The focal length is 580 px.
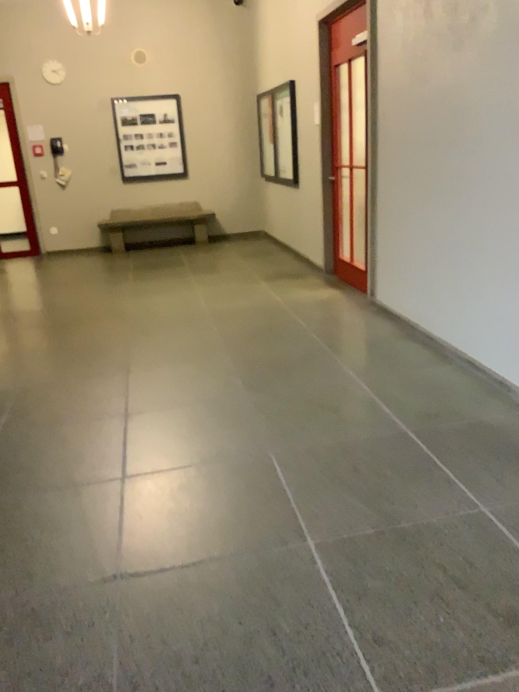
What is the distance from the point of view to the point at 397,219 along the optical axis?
4.32 metres

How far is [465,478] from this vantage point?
2.43 meters

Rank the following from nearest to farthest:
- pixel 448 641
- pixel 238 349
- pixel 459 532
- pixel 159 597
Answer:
pixel 448 641
pixel 159 597
pixel 459 532
pixel 238 349

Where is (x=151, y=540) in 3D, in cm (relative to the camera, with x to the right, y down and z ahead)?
(-40, 77, 220)

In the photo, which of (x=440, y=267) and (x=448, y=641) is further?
(x=440, y=267)

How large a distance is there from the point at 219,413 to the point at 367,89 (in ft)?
9.63

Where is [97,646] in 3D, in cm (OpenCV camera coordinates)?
(-48, 92, 174)

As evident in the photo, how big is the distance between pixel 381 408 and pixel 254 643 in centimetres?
164

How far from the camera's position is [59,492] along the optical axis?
256cm

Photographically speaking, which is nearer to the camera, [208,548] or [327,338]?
[208,548]

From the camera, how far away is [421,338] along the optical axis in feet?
13.4

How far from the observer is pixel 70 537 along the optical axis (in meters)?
2.25

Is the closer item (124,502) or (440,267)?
(124,502)

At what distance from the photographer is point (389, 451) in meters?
2.69

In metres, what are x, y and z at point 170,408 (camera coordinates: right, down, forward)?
(-0.50, 0.39, 3.28)

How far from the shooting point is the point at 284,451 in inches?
108

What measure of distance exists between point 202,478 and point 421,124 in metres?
2.66

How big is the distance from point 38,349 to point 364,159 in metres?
2.99

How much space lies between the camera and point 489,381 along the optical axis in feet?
10.8

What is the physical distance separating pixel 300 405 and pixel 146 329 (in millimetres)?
1932

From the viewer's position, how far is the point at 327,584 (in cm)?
191

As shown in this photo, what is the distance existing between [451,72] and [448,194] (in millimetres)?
680

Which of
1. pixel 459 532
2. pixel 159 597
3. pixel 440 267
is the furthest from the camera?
pixel 440 267
